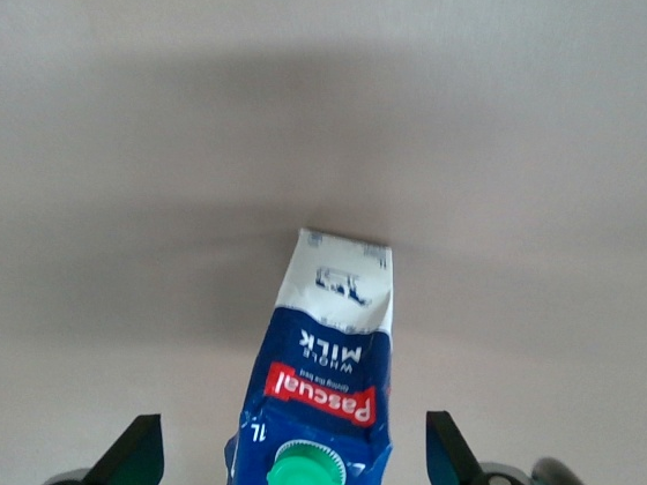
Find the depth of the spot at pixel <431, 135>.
~32.6 centimetres.

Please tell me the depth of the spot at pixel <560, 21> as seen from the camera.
~29.0 centimetres.

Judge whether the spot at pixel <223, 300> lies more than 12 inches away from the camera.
Yes.

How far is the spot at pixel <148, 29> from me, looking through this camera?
~31.4 centimetres.

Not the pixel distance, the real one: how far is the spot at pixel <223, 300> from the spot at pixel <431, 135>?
~22.4 centimetres.

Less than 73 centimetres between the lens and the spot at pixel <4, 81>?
Yes.

